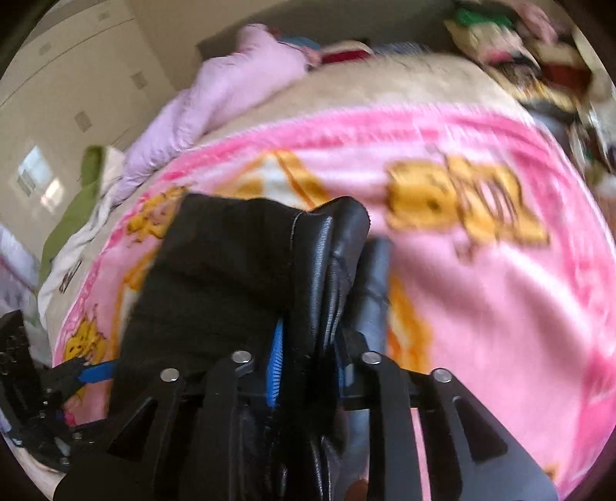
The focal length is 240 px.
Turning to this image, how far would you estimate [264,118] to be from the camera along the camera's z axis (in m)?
0.652

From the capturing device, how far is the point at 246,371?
0.070m

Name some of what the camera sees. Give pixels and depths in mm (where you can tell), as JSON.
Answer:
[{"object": "jacket", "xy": [331, 262], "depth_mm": 106}, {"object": "wardrobe", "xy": [76, 58]}]

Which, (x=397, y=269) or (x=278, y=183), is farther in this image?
(x=278, y=183)

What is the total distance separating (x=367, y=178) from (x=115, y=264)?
519 mm

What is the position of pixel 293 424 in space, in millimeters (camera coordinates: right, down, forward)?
(-5, 70, 78)

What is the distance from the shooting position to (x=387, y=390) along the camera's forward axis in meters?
0.059

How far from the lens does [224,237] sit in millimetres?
133

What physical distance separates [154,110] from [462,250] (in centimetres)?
298.6

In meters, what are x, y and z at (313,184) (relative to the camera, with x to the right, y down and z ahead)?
(0.008, -0.091, 0.307)

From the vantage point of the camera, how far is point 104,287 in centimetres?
35.7

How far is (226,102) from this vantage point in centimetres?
72.2

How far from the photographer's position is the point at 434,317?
0.165 m

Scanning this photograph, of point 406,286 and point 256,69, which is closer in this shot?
point 406,286

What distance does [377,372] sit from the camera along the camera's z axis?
0.067 meters

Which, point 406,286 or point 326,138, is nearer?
point 406,286

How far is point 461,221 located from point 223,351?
238 millimetres

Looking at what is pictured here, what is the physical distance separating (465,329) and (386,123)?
0.389m
